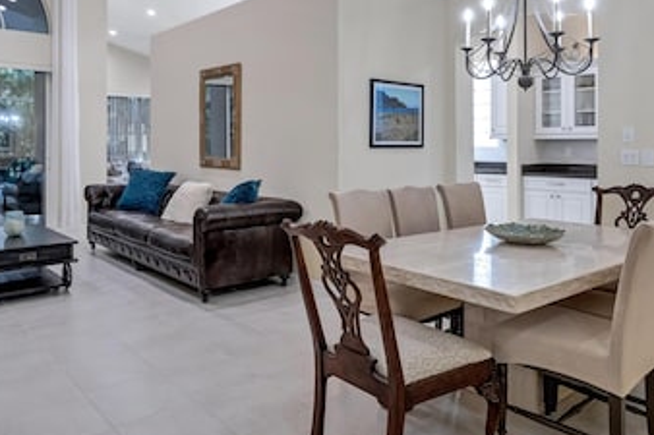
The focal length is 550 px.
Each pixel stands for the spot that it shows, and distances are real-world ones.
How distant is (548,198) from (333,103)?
2.68 meters

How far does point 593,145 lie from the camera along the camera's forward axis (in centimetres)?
602

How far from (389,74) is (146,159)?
254 inches

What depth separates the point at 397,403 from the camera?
1877 mm

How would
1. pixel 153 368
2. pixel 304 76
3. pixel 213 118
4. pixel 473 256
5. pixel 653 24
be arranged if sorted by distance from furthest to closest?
pixel 213 118 > pixel 304 76 > pixel 653 24 > pixel 153 368 > pixel 473 256

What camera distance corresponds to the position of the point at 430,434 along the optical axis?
7.97 feet

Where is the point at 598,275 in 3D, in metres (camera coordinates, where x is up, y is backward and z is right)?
(-0.20, -2.18, 1.00)

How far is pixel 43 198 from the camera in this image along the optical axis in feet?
24.7

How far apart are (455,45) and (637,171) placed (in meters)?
2.10

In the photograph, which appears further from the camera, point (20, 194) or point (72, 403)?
point (20, 194)

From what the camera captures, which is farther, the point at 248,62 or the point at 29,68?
the point at 29,68

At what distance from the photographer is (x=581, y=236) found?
2933mm

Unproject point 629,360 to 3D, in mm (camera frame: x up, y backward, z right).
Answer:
(-461, -1976, 992)

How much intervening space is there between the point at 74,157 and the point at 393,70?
4.92m

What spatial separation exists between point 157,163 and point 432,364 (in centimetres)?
566

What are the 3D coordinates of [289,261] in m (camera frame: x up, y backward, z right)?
(-0.35, -4.63, -0.33)

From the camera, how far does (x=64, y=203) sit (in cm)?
748

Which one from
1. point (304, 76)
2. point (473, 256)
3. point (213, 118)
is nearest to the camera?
point (473, 256)

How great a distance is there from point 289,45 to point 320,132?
0.89 metres

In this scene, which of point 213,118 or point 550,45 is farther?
point 213,118

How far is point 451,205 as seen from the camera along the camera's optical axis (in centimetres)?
349

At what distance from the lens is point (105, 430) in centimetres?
235

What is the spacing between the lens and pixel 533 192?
5.94 meters
